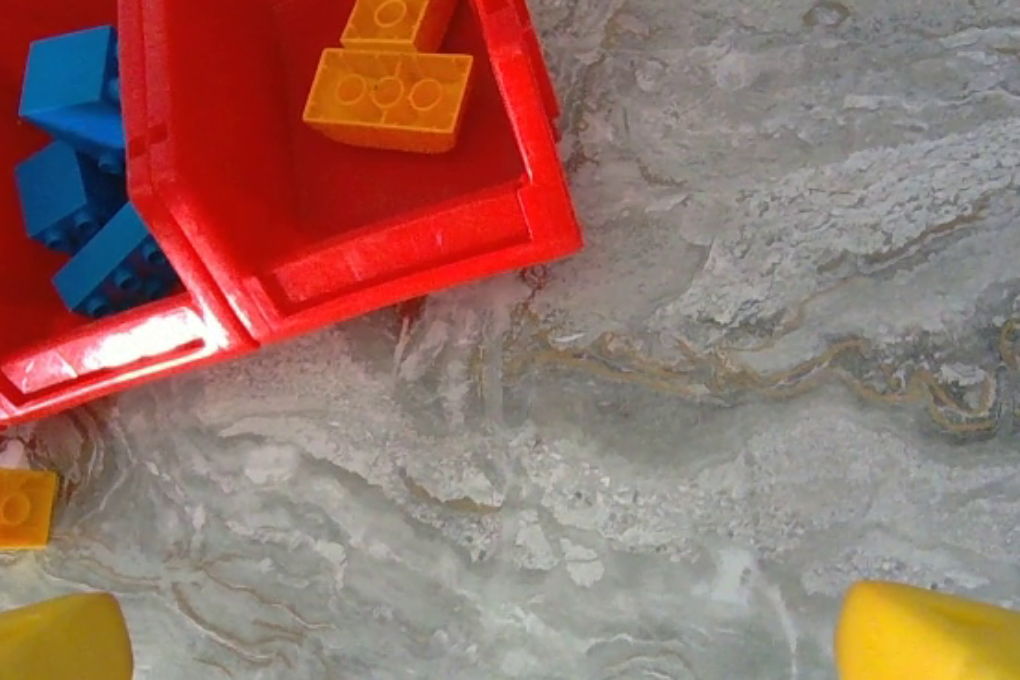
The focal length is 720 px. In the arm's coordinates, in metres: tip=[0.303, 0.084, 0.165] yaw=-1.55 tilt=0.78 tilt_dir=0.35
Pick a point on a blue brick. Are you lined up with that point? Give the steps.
Blue brick: at (72, 69)
Spot straight below the gripper: (628, 587)
Gap right in the image ≈ -0.180 m
Gap up in the image ≈ 0.187 m
Image right, in the arm's axes = (cos(yaw), sin(yaw)) = (cos(-1.55), sin(-1.55)) = (0.021, -1.000)
Image up, in the arm's axes = (-sin(yaw), cos(yaw)) = (1.000, 0.021)
Move = gap right × image right + gap up × image up = -0.180 × (0.021, -1.000) + 0.187 × (1.000, 0.021) = (0.183, 0.184) m
New position = tip + move = (0.303, 0.084) + (0.183, 0.184) = (0.486, 0.268) m
Distance to move = √(0.183² + 0.184²) = 0.260 m
Lined up (within 0.02 m)? 0.260 ≥ 0.02, so no
